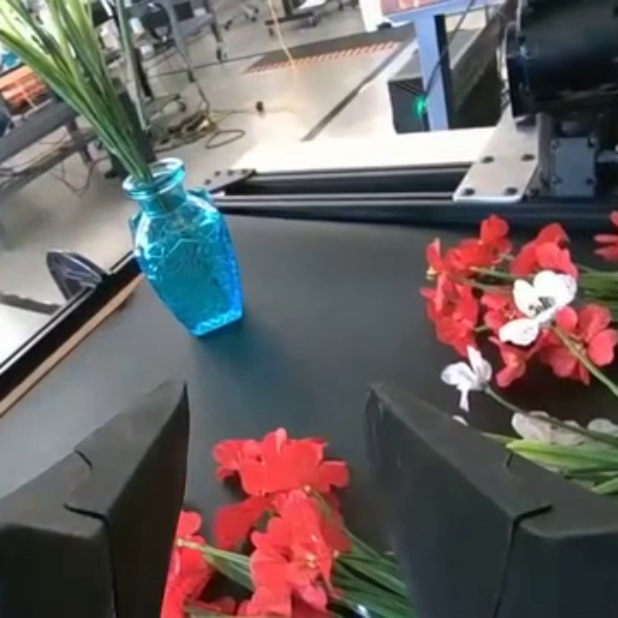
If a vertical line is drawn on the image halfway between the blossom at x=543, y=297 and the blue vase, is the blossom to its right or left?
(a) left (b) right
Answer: (b)
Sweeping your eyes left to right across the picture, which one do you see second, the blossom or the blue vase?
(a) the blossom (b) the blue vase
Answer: (a)
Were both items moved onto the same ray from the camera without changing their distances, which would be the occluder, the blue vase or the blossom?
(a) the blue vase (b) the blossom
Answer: (b)
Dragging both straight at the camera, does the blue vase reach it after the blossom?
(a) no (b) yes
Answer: (b)
